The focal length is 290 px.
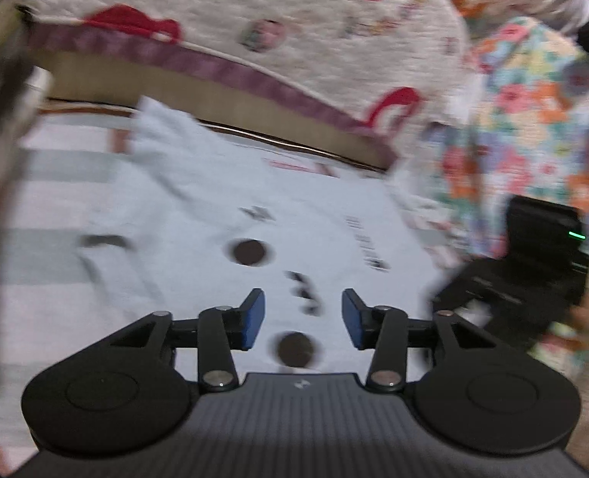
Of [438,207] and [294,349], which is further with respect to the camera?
[438,207]

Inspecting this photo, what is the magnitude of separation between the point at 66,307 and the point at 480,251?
38.70 inches

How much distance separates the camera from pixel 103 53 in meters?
0.277

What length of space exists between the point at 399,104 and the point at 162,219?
0.637 meters

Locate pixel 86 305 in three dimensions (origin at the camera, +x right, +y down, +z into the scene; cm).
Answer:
(-17.1, 5.5, 18.4)

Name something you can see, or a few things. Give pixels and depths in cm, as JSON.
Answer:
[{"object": "quilt", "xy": [336, 42], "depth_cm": 44.7}]

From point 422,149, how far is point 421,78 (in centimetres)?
25.0

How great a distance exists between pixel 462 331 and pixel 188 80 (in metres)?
0.482

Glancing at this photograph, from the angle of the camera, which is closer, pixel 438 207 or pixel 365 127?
pixel 365 127

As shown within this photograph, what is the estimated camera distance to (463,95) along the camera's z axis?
68.7cm

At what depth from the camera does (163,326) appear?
0.085 meters

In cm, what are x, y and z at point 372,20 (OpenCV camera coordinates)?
(15.6, -44.2, 43.3)

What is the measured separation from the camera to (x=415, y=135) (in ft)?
2.523

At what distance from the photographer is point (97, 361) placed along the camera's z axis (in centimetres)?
5.8

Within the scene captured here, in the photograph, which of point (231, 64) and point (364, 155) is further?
point (364, 155)

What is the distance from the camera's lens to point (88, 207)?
0.245 meters

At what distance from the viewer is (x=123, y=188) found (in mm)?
290

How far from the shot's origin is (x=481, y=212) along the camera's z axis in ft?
2.597
